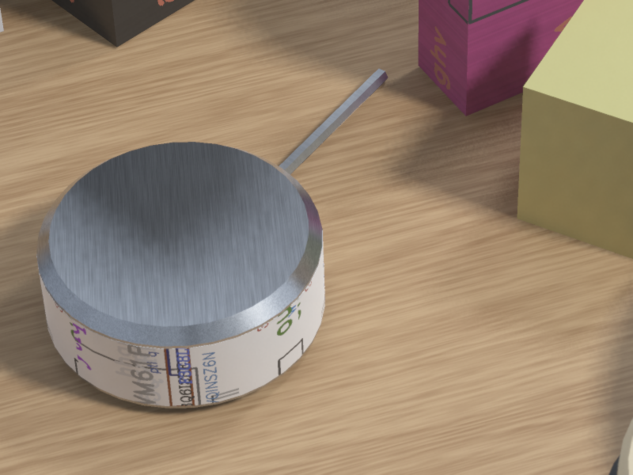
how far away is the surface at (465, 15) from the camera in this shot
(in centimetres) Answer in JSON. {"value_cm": 75.4}
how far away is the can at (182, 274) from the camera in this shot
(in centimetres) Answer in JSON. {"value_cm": 68.8}
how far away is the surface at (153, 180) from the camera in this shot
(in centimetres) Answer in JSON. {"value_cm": 71.6}
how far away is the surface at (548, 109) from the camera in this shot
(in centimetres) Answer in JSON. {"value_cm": 71.2}
